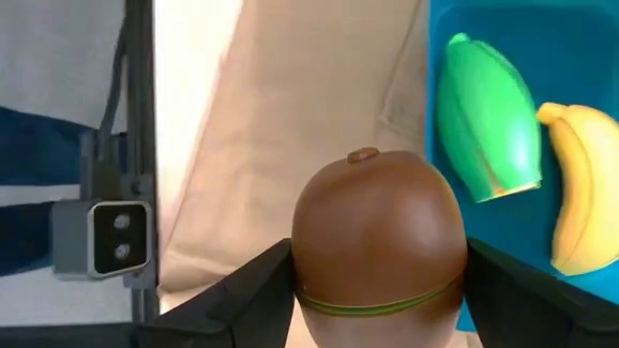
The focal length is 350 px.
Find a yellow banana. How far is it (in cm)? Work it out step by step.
Pixel: (601, 218)
Endpoints: (587, 107), (604, 266)
Size in the image = sqrt((604 - 587)^2 + (266 - 107)^2) = 160 px
Physical size: about 8.4 cm
Distance = focal length * physical size / size in the image = 350 * 8.4 / 160 = 18.4 cm
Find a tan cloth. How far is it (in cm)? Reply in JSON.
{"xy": [319, 95], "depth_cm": 22.6}
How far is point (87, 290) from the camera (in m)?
1.11
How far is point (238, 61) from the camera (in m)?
0.23
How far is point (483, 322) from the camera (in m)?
0.09
